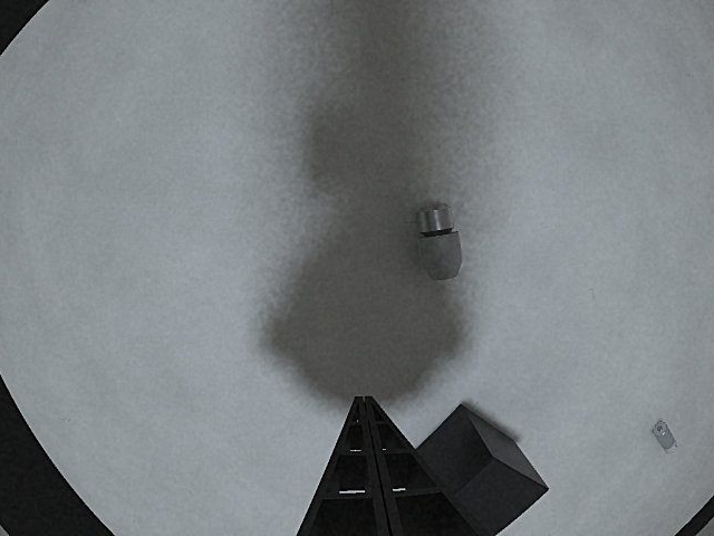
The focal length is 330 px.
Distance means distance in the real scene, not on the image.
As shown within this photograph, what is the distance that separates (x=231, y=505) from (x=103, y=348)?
138 millimetres

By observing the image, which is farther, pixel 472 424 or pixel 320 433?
pixel 320 433

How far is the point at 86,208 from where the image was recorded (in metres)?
0.156

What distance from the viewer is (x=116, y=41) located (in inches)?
5.63

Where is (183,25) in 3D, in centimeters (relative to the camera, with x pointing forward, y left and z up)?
(14.5, 10.3, 14.7)

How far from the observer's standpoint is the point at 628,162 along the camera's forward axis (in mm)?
160

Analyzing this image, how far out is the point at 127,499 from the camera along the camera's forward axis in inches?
7.16

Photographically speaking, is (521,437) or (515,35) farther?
(521,437)

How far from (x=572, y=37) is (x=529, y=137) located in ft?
0.304

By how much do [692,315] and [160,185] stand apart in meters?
0.395

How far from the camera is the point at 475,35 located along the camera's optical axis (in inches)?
5.91

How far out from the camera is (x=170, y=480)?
178 mm

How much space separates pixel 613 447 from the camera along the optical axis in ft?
0.608

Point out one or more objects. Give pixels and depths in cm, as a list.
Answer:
- plug [438,242]: 14.4 cm
- battery [665,437]: 17.3 cm
- block [482,469]: 12.3 cm

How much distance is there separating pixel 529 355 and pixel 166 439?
0.233m

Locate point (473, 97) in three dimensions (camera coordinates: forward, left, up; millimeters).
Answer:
(155, -63, 90)

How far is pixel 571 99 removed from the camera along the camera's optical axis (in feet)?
0.509
